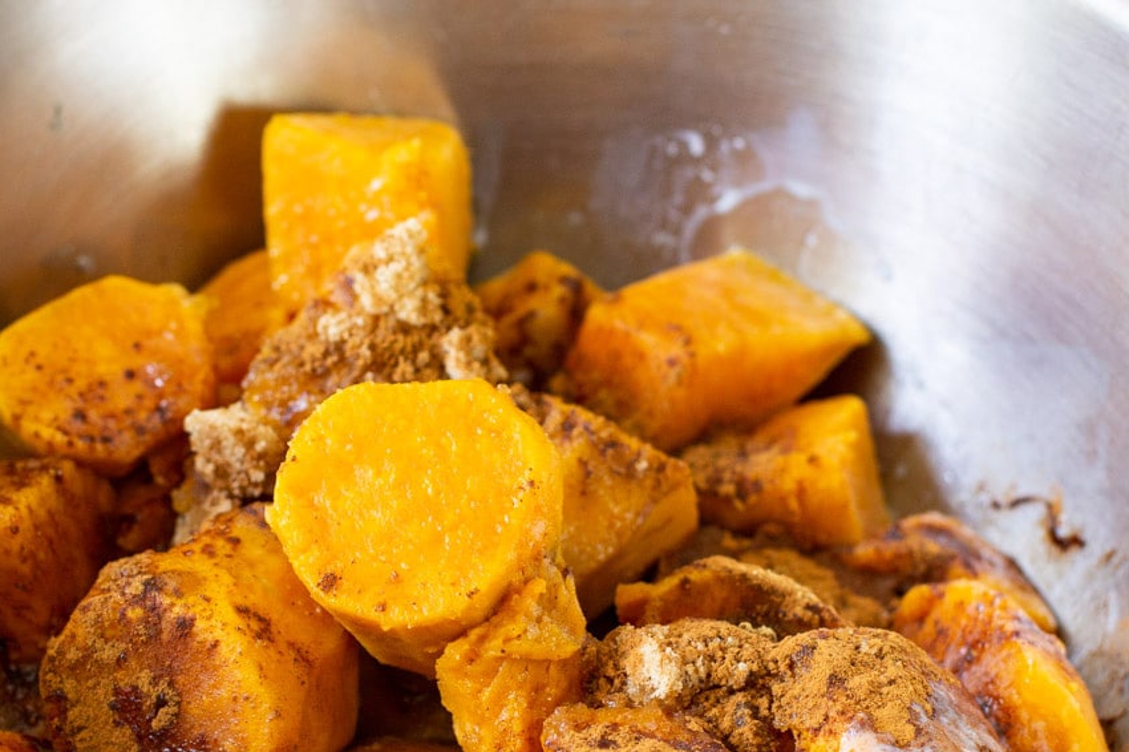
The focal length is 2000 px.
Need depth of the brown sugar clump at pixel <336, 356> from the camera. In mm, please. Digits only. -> 295
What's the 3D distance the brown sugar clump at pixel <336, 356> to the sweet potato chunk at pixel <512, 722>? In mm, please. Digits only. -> 65
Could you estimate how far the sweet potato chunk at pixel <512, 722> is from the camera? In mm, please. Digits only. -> 259
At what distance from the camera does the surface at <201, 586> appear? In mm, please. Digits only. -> 269
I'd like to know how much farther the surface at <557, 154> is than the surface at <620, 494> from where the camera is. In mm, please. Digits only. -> 74
